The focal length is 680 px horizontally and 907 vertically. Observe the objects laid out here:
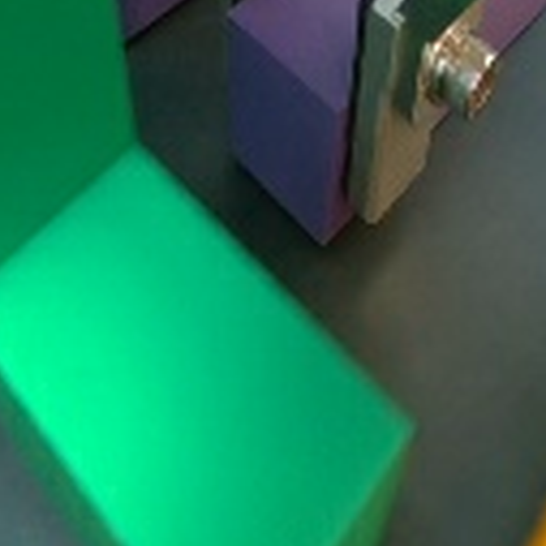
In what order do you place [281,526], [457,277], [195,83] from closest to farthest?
1. [281,526]
2. [457,277]
3. [195,83]

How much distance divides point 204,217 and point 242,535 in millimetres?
34

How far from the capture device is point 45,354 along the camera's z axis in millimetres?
83

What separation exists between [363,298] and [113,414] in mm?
74

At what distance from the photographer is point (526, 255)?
0.149 m

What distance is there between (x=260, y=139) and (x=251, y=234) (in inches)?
0.71

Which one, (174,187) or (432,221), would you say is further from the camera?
(432,221)

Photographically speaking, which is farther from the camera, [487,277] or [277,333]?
[487,277]

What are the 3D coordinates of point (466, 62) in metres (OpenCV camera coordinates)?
(0.034, -0.028, 0.118)

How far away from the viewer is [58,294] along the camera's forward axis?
0.285 ft

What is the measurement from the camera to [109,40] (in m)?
0.085

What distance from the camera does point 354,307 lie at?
142 mm

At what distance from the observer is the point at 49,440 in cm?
7.9

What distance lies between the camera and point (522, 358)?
0.449 ft

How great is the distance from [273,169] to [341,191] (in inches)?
0.63

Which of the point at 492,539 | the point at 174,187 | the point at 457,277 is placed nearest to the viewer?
the point at 174,187

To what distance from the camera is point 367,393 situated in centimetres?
8.1

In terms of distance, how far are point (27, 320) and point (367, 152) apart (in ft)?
0.241

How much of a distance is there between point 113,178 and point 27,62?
21 mm

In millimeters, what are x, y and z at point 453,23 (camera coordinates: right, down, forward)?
(33, -34, 121)

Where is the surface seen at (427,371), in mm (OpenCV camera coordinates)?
(31, 15, 135)

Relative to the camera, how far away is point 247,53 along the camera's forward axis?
0.146 meters

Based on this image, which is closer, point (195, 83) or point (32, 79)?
point (32, 79)
